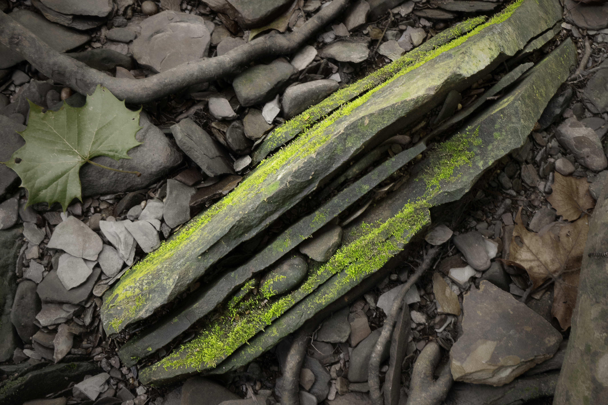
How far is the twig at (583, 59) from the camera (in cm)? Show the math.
Endpoints: (589, 39), (577, 75)
True size ≈ 5.4 cm
Size in the image = √((589 − 577)² + (75 − 39)²) = 38 px
Focal length ≈ 1030 px
Distance from the camera = focal length × true size ÷ size in the image = 1030 × 5.4 ÷ 38 = 146.4 cm
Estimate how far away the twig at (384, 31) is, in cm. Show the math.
Endpoints: (392, 13), (374, 56)
True size ≈ 7.0 cm
Size in the image = √((392 − 374)² + (56 − 13)²) = 47 px
Distance from the camera = focal length × true size ÷ size in the image = 1030 × 7.0 ÷ 47 = 153.4 cm
